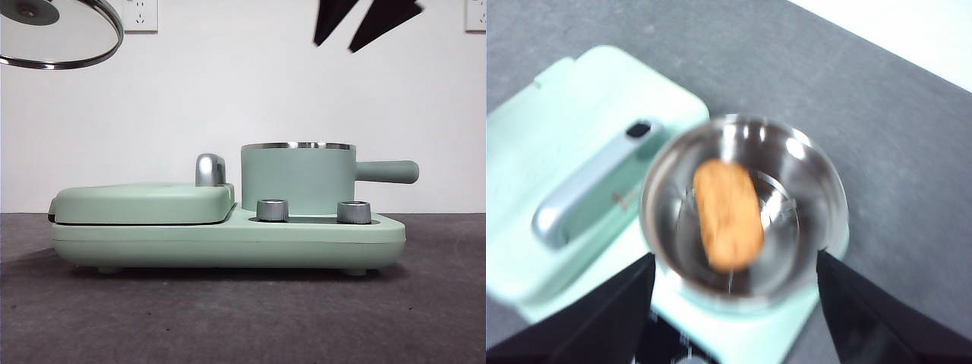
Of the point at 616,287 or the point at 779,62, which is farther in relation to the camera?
the point at 779,62

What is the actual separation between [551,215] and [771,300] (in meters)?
0.174

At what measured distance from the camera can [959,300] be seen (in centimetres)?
37.6

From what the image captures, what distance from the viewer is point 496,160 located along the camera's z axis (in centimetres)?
31.6

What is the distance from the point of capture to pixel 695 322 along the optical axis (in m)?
0.294

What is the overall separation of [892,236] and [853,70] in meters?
0.265

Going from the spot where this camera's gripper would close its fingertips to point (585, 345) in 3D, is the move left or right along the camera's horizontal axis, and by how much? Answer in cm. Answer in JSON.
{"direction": "left", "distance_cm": 3.4}

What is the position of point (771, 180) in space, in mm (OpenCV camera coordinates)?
(34, 0, 320)

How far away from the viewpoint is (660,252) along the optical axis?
24.1 cm

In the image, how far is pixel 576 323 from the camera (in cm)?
7.7

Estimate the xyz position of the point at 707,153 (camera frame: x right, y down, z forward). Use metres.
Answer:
(-0.024, -0.024, 0.297)

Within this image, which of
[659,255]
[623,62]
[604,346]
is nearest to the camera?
[604,346]

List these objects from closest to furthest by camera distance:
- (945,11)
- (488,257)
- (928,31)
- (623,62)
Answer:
(488,257), (623,62), (945,11), (928,31)

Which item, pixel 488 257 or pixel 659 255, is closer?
pixel 659 255

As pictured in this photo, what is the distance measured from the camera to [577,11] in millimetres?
542

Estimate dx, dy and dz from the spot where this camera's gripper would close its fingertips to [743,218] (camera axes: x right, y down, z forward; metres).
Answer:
(0.005, -0.001, 0.133)

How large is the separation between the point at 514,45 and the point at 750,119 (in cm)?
42.2

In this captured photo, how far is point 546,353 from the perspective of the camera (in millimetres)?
67

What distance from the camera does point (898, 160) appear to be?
455 mm

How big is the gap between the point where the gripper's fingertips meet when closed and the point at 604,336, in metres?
0.051

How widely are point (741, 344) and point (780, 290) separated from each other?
0.283 ft

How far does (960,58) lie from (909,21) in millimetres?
93

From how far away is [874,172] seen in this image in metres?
0.444

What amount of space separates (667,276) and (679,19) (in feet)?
1.501

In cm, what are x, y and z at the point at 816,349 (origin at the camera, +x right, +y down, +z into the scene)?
(8.1, 16.9, 34.3)

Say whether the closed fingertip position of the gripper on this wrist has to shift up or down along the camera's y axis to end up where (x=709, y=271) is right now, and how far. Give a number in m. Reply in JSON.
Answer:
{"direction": "down", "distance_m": 0.043}

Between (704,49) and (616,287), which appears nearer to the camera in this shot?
(616,287)
